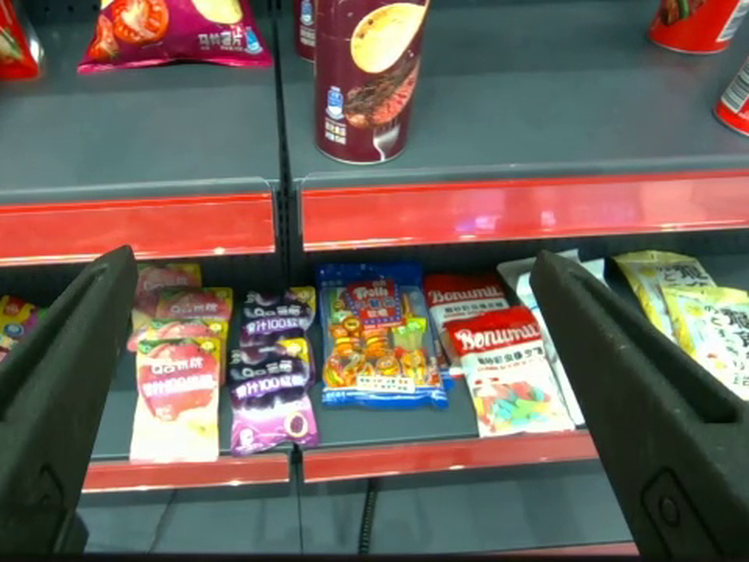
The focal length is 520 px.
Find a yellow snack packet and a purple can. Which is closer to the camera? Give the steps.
Yellow snack packet: pixel (721, 333), depth ≈ 73.1 cm
Purple can: pixel (367, 56), depth ≈ 29.8 cm
Comparison: 29.8 < 73.1
Answer: purple can
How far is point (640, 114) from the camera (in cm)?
39.0
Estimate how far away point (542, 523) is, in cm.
69.5
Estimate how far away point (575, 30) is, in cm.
50.5
